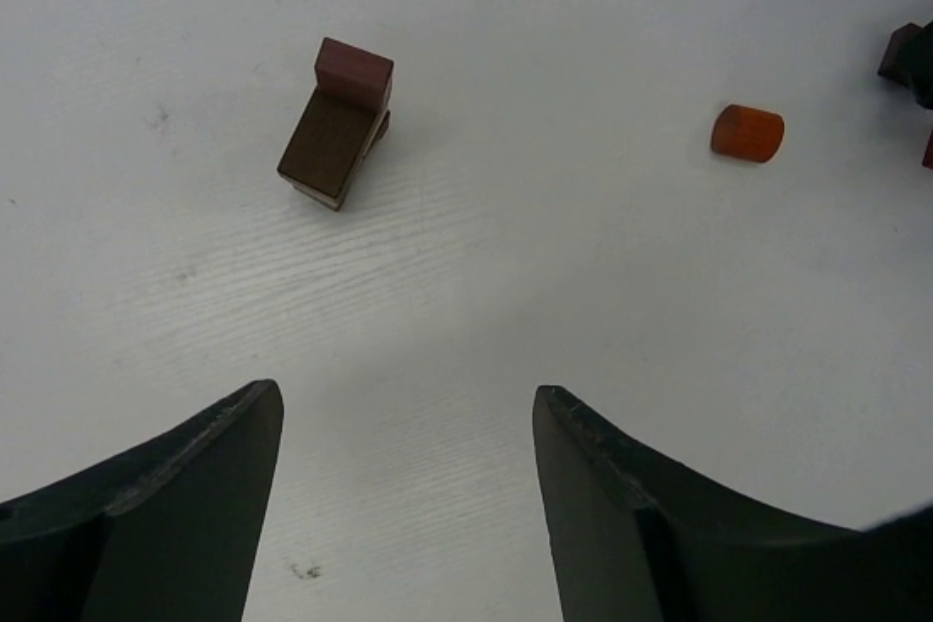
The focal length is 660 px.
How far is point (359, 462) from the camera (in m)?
0.384
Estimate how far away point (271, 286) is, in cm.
37.8
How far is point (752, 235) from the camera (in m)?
0.402
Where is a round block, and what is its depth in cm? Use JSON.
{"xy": [747, 134], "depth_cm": 37.4}
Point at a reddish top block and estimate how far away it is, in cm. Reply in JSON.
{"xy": [354, 75], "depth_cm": 26.3}
